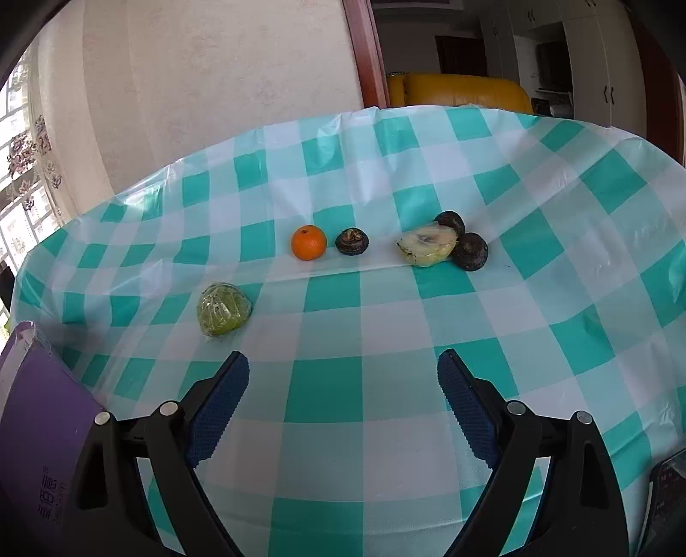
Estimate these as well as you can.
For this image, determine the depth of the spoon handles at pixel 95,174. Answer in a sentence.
I don't see any spoon handles in this image.

Locate the teal checked tablecloth and estimate the distance from the camera (metres).
386,325, 0.226 m

Is the dark round fruit at pixel 352,241 less than 0.76 m out from the lens? Yes or no?
Yes

what depth is the wrapped green fruit at pixel 223,311 at
Tell me briefly.
0.241 m, roughly.

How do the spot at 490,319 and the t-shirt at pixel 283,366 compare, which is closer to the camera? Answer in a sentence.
I don't see the t-shirt anywhere in the frame.

